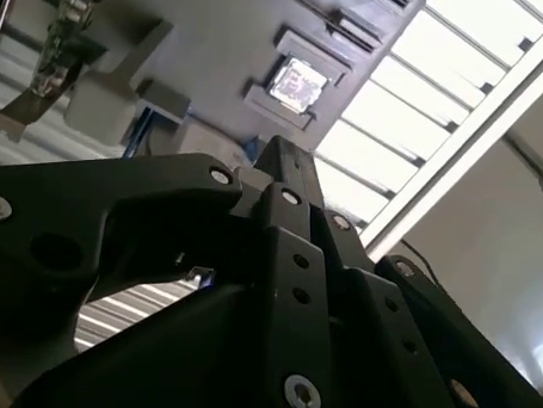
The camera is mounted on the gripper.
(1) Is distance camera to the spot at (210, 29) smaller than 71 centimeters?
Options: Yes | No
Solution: Yes
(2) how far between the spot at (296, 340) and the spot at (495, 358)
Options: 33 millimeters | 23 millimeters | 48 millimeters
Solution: 48 millimeters
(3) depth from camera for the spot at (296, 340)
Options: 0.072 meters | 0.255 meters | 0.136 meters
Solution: 0.072 meters
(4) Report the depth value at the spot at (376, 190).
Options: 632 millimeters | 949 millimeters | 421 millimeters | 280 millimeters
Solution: 421 millimeters
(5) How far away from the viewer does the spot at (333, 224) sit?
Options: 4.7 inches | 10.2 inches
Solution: 4.7 inches
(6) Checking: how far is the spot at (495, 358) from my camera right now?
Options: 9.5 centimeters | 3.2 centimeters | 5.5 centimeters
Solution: 9.5 centimeters
